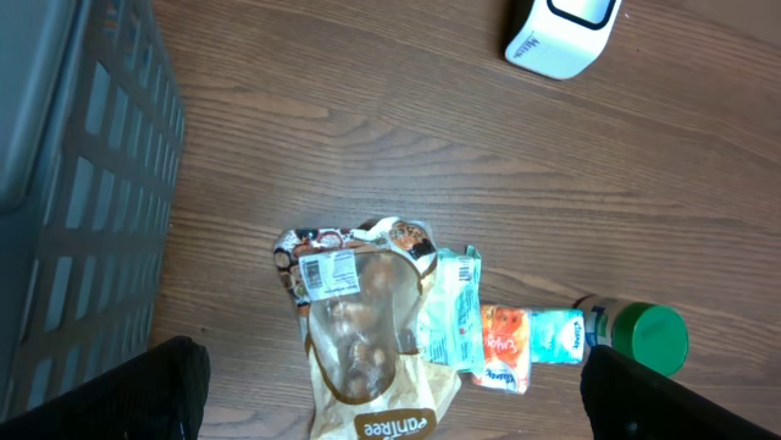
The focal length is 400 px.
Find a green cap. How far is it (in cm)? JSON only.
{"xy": [649, 329], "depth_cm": 35.9}
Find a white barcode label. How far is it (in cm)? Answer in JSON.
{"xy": [330, 274], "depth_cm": 33.7}
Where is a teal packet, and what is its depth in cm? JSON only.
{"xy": [448, 318], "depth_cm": 37.7}
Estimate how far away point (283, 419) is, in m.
0.354
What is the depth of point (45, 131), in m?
0.119
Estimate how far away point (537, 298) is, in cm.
42.6
